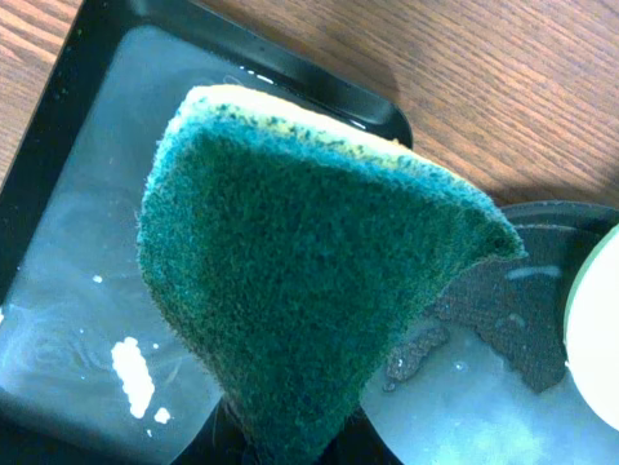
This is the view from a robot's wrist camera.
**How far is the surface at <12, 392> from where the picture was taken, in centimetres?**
approximately 24.2 cm

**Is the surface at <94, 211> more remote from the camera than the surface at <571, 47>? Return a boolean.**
false

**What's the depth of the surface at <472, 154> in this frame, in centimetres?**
approximately 28.5 cm

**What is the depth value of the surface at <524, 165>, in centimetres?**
approximately 29.2 cm

